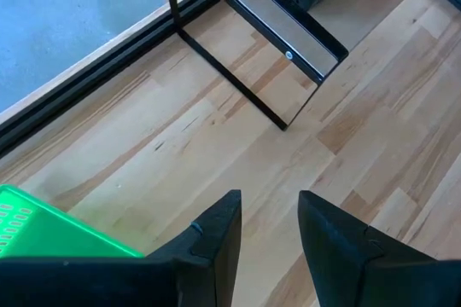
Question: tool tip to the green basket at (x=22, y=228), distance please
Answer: around 0.308 metres

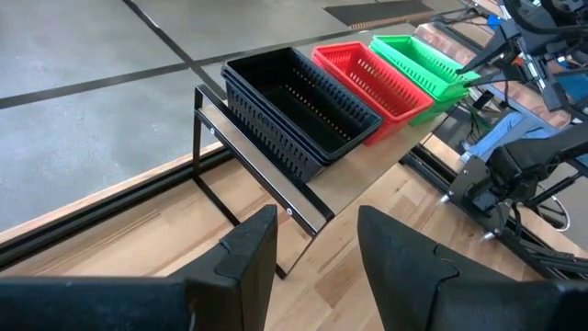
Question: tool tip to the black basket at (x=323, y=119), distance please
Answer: around 0.277 metres

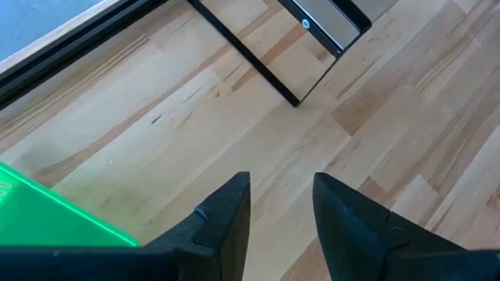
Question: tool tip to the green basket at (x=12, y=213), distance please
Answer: around 0.303 metres

